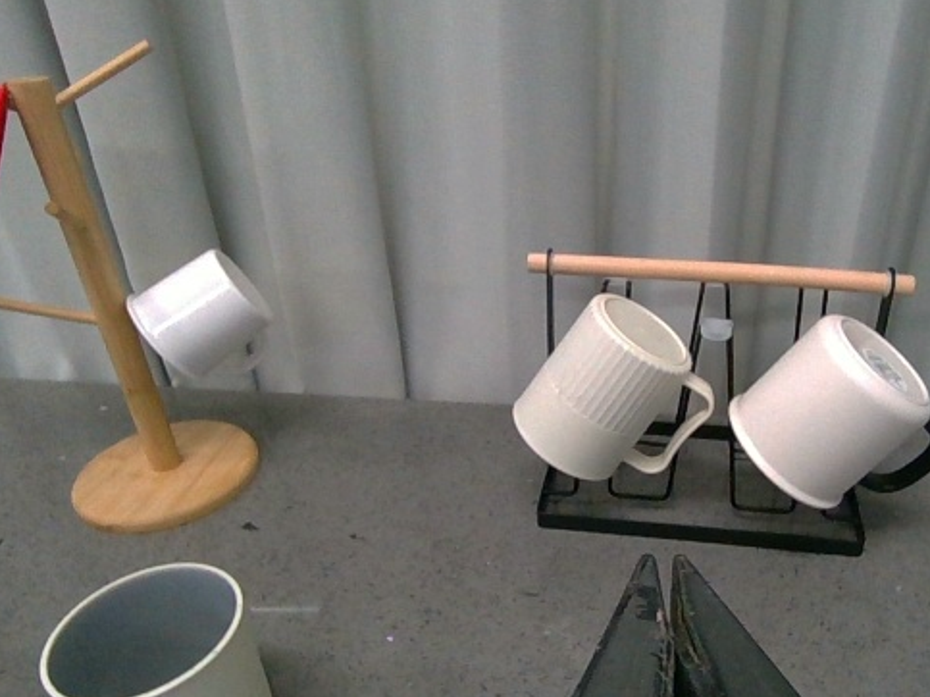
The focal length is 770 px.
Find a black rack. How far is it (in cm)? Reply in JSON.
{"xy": [715, 497], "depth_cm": 57.0}
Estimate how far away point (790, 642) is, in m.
0.454
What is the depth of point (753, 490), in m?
0.574
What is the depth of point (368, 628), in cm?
46.2
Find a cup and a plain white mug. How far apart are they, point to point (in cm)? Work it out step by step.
Cup: at (834, 411), depth ~ 43.7 cm
Plain white mug: at (615, 372), depth ~ 45.5 cm
Difference in the image plane ~ 12.6 cm
Depth difference = 45.5 - 43.7 = 1.8 cm
Distance = sqrt(difference in the image plane**2 + depth difference**2) = sqrt(12.6**2 + 1.8**2) = 12.7 cm
